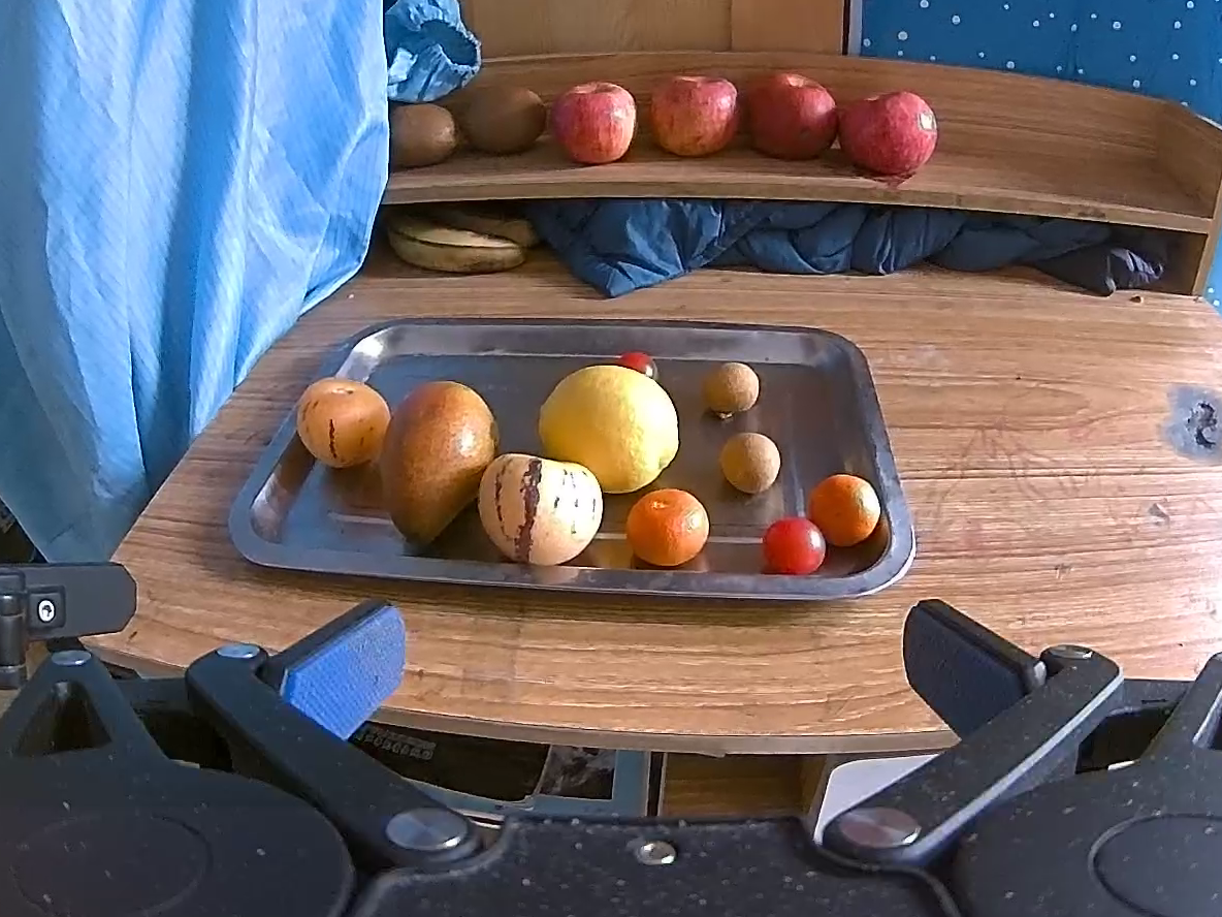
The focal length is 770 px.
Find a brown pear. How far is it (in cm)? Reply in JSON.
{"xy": [438, 456], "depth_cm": 31.2}
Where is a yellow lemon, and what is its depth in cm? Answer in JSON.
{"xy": [608, 425], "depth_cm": 32.2}
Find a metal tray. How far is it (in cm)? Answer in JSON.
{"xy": [871, 420], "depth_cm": 36.8}
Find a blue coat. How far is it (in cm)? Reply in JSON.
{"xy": [108, 121], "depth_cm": 30.4}
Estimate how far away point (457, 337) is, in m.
0.449
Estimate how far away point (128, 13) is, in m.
0.298
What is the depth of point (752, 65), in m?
0.545
